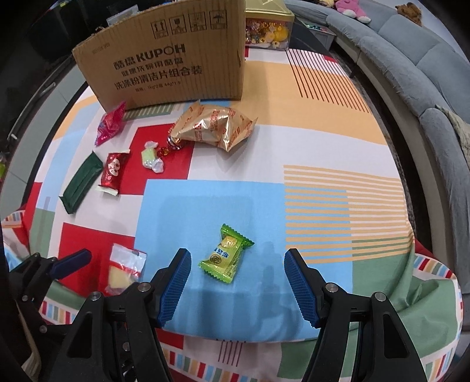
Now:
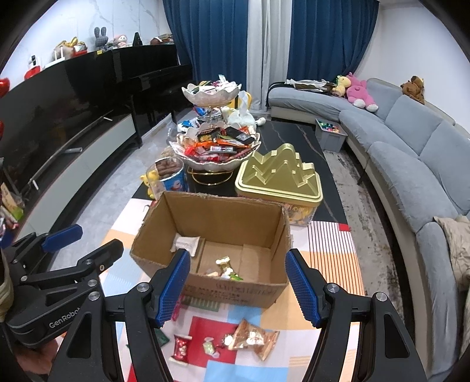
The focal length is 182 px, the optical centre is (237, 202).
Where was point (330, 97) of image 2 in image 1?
[316, 5]
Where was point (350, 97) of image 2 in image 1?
[340, 8]
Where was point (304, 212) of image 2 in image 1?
[277, 32]
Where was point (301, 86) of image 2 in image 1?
out of view
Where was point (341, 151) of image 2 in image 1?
[331, 51]
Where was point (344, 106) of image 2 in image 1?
[332, 12]
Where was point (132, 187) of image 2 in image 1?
hidden
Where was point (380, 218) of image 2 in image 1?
[377, 110]
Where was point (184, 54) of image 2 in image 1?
out of view
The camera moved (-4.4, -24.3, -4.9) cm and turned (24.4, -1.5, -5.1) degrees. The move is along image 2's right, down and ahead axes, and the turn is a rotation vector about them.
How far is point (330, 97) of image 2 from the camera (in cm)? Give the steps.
In image 1: (316, 5)
Lens distortion: too large to triangulate
Depth by eye ≈ 154.3 cm
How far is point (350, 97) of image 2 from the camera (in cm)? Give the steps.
In image 1: (340, 8)
Lens distortion: too large to triangulate
Depth by eye ≈ 158.9 cm
